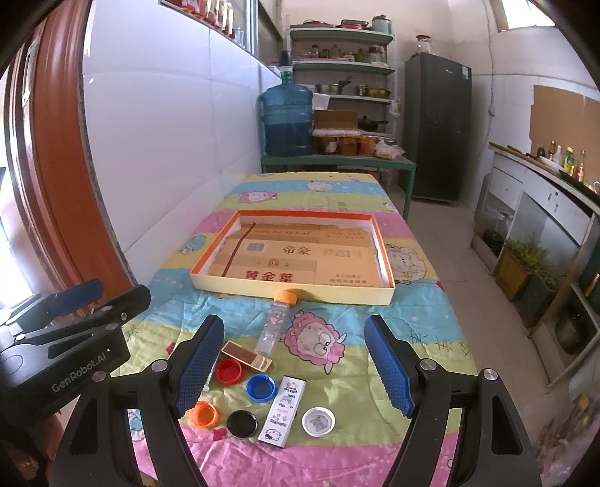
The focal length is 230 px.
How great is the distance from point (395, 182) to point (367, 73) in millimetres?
1262

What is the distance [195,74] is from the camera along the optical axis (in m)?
0.41

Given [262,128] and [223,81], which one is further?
[262,128]

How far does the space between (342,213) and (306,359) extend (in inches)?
12.76

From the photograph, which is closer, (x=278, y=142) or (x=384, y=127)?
(x=278, y=142)

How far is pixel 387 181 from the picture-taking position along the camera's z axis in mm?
2111

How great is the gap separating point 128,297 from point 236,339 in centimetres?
17.3

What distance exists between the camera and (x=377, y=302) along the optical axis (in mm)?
305

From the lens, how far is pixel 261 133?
3.548 ft

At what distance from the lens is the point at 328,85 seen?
5.602 feet

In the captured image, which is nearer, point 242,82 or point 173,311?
point 173,311

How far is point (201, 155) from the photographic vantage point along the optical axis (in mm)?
529

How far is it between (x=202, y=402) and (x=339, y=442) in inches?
5.65

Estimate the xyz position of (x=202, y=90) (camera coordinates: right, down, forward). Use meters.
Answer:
(-0.251, -0.447, 0.466)

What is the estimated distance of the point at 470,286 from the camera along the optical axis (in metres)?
1.02

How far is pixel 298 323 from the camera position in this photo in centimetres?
29.3

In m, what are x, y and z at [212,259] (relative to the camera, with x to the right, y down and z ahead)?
(-0.150, 0.004, 0.398)
